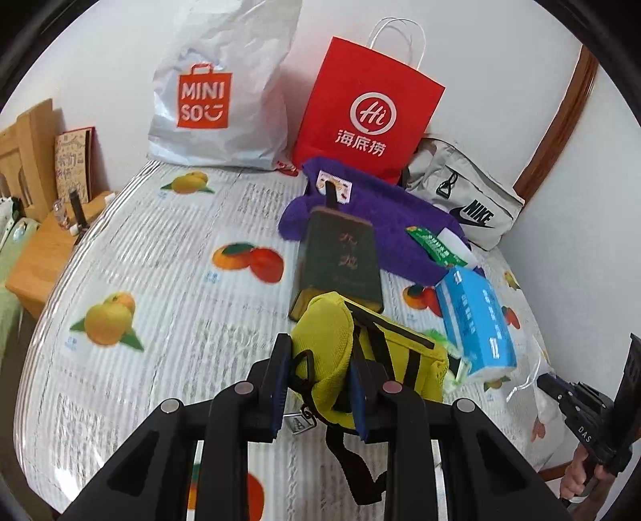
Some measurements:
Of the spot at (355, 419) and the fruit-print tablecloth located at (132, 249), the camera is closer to the spot at (355, 419).
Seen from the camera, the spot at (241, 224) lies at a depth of thirty-one centimetres.
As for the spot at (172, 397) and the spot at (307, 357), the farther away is the spot at (172, 397).
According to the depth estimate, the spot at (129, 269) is twenty-one centimetres from the camera.
